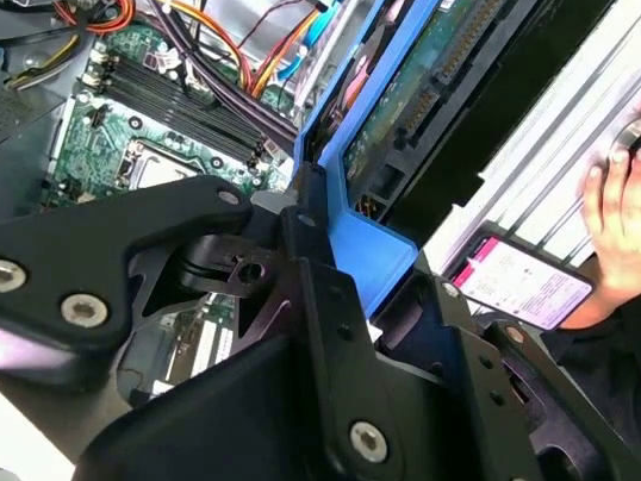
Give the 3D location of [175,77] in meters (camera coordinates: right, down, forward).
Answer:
(-0.113, -0.127, 0.367)

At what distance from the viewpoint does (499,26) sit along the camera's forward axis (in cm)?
11.4

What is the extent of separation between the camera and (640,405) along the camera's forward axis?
0.55m

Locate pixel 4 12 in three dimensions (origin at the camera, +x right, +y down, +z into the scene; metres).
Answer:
(-0.242, -0.175, 0.356)

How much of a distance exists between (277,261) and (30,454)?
6.0 centimetres

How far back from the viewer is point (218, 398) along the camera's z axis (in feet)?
0.22

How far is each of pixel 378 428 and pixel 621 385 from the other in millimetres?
634

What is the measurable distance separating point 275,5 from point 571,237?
36.9 centimetres

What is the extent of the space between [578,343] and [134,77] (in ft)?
1.98

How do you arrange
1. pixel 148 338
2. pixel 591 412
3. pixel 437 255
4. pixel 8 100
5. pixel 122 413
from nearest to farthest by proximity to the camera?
pixel 122 413
pixel 591 412
pixel 8 100
pixel 148 338
pixel 437 255

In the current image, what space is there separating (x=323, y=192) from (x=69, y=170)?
356 millimetres

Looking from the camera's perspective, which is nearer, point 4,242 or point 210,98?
point 4,242

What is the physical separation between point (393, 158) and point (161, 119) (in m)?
0.31

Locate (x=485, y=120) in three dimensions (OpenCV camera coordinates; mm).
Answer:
(43, -31, 122)

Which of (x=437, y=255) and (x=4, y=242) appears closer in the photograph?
(x=4, y=242)

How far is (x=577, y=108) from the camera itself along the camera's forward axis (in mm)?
421

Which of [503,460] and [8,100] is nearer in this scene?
[503,460]

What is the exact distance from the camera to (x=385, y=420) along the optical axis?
7.0cm

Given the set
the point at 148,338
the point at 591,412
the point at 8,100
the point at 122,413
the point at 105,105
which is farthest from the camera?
the point at 148,338

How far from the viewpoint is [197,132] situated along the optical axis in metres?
0.40

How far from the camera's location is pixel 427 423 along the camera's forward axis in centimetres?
8.2

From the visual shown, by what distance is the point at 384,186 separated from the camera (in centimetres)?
13.4

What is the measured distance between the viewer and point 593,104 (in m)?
0.42
